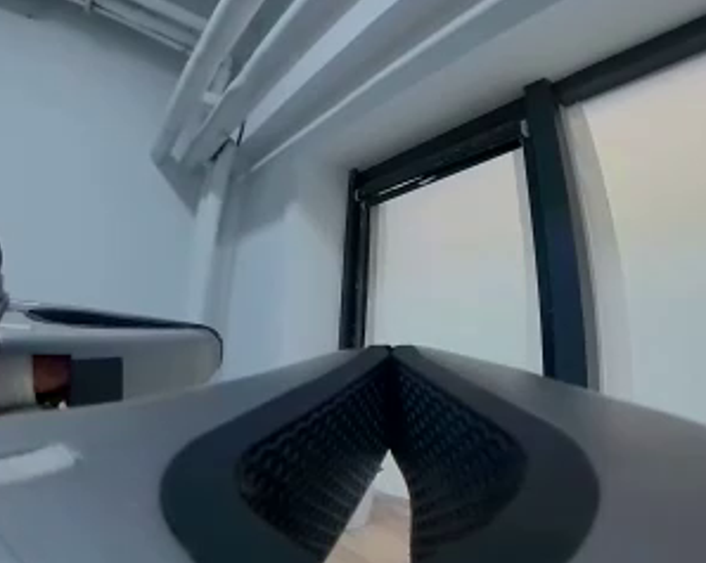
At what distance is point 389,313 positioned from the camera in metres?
1.367

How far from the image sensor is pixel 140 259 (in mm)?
1974

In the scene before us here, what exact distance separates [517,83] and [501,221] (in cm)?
41.1

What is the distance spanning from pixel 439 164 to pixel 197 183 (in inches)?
65.12

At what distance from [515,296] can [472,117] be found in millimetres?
597

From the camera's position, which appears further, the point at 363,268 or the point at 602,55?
the point at 363,268

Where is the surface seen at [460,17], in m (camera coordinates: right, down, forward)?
(0.286, -0.713, 0.769)

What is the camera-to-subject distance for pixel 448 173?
1136 millimetres

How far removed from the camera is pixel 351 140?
126.9cm

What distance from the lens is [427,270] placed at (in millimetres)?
1219

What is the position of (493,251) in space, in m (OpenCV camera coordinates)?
(0.411, -0.075, 1.005)

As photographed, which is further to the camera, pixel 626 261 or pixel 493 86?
pixel 493 86

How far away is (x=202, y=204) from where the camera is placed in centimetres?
184.0

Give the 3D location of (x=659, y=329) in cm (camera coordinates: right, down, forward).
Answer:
(66.8, 15.1, 65.1)

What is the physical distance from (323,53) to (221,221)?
1.124 meters

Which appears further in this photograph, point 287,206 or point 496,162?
point 287,206

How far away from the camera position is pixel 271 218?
163.0 cm

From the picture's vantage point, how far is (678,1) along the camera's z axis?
16.72 inches

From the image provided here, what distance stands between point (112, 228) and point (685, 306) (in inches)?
96.79

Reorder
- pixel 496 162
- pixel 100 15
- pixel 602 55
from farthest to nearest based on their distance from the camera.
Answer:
pixel 100 15, pixel 496 162, pixel 602 55

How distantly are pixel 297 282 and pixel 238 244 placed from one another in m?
0.758

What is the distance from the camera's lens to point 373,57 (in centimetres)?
106.3

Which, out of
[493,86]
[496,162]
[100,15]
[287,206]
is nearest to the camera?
[493,86]
